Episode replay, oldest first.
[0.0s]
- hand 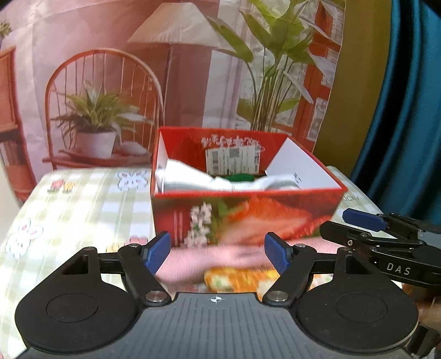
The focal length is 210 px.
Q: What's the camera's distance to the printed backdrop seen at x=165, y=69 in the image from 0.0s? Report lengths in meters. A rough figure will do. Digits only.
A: 0.46
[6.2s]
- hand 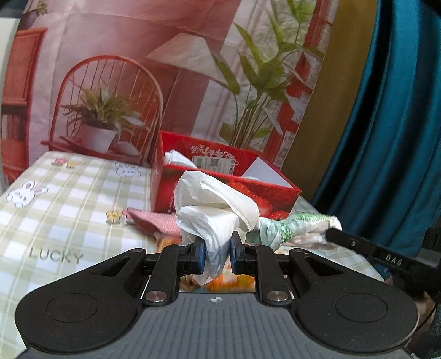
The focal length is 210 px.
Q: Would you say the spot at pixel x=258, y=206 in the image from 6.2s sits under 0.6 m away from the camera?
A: Yes.
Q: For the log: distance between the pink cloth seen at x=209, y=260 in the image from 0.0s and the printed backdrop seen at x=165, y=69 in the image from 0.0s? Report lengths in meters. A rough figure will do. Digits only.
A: 0.46
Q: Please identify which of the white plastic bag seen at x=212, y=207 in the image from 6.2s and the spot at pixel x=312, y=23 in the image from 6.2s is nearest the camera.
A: white plastic bag seen at x=212, y=207 in the image from 6.2s
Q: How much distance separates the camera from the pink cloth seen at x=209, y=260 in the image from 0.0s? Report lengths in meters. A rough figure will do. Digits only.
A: 0.27
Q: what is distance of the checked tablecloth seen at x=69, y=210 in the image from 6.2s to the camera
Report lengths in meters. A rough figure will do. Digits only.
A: 0.31
